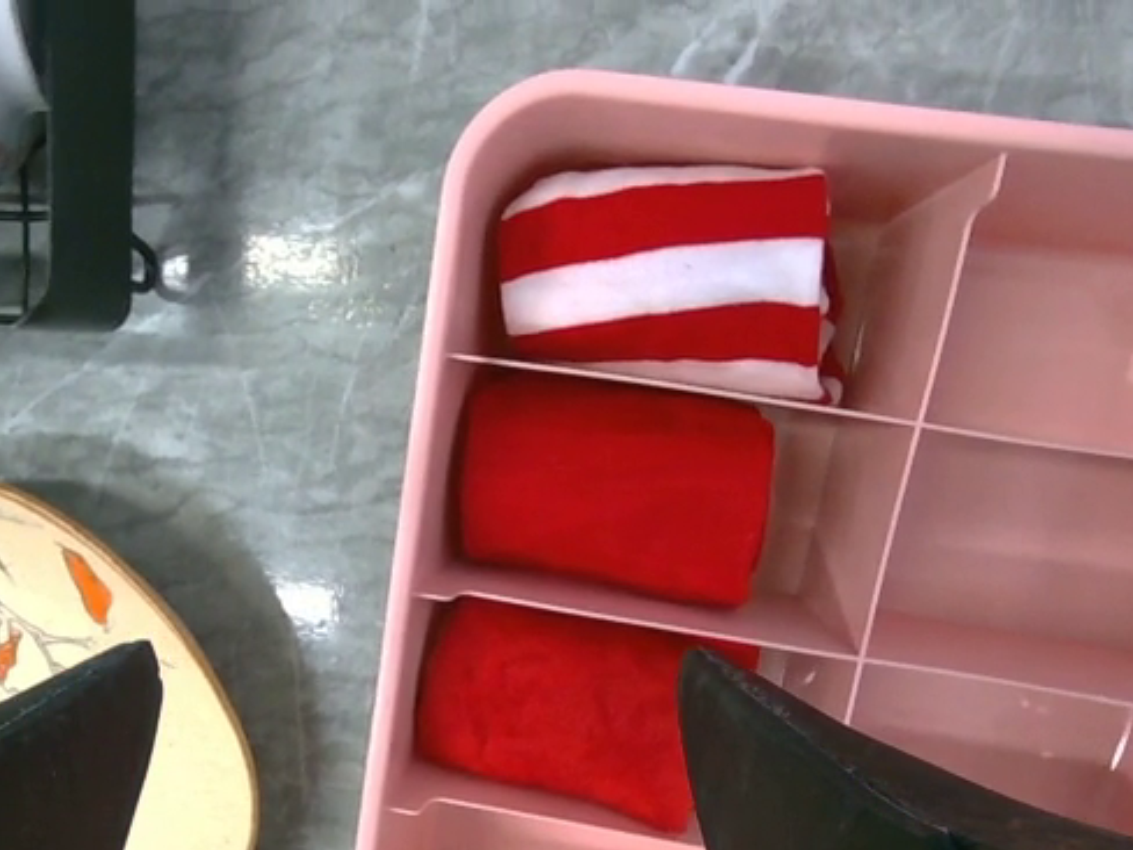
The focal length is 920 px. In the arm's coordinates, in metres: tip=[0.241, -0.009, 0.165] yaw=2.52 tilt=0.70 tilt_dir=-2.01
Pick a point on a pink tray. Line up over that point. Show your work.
Pink tray: pixel (1078, 326)
Going straight down, the gripper lands at: (485, 551)
Offset right in the image: about 0.167 m
Offset up in the image: about 0.062 m
Image right, in the arm's axes = (cos(yaw), sin(yaw)) = (cos(2.52), sin(2.52)) = (-0.813, 0.582)
Image up, in the arm's axes = (-sin(yaw), cos(yaw)) = (-0.582, -0.813)
Move = offset right * image right + offset up * image up = 0.167 * (-0.813, 0.582) + 0.062 * (-0.582, -0.813) = (-0.172, 0.047) m
Target = tip + move = (0.241, -0.009) + (-0.172, 0.047) = (0.069, 0.038) m
Distance to move = sqrt((-0.172)^2 + 0.047^2) = 0.178 m
Lined up before moving (within 0.02 m)? 0.178 >= 0.02, so no
